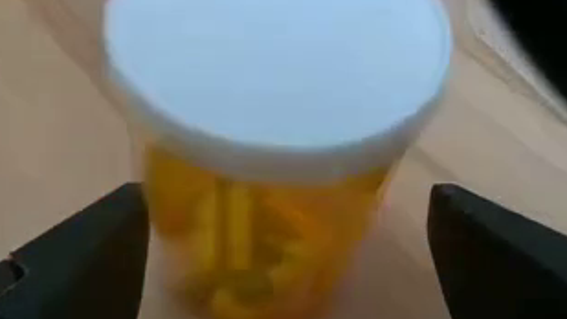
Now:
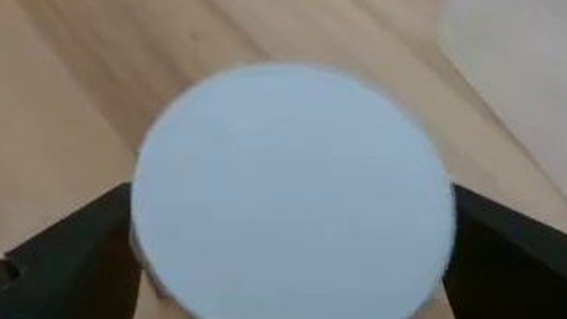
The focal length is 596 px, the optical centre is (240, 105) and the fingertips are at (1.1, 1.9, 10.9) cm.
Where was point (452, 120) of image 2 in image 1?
[504, 110]
